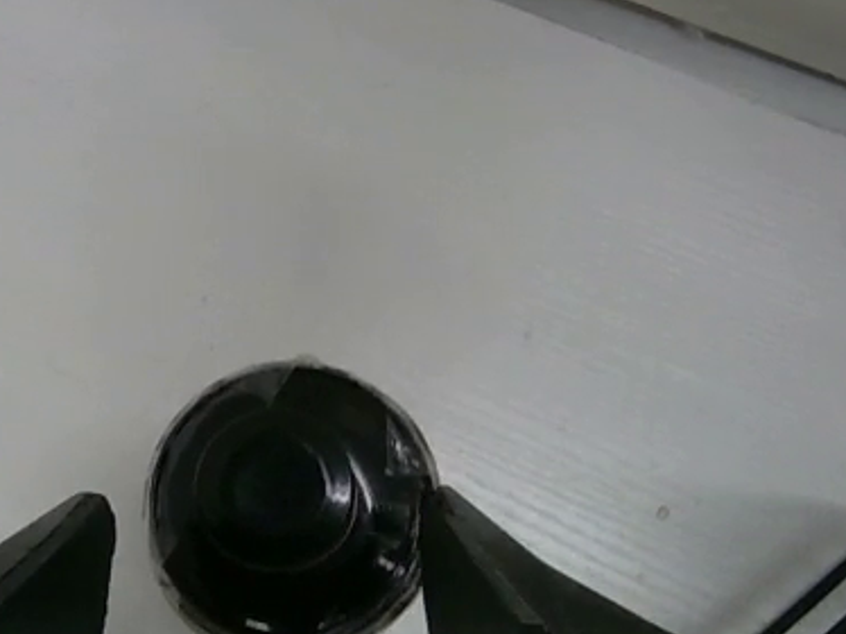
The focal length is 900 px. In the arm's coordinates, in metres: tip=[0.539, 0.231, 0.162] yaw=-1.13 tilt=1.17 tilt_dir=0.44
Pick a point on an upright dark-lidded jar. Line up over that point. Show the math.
Upright dark-lidded jar: at (288, 501)
Spot straight below the gripper: (265, 512)
Error right in the picture ≈ 0.004 m
Error up in the picture ≈ 0.003 m
Picture right, in the arm's axes = (cos(yaw), sin(yaw)) = (cos(-1.13), sin(-1.13)) = (0.427, -0.904)
Picture up, in the arm's axes = (-sin(yaw), cos(yaw)) = (0.904, 0.427)
Move = error right × picture right + error up × picture up = 0.004 × (0.427, -0.904) + 0.003 × (0.904, 0.427) = (0.004, -0.002) m
New position = tip + move = (0.539, 0.231) + (0.004, -0.002) = (0.543, 0.229) m
Length of the move = √(0.004² + (-0.002)²) = 0.004 m
Lined up already (within 0.02 m)? 0.004 < 0.02, so yes
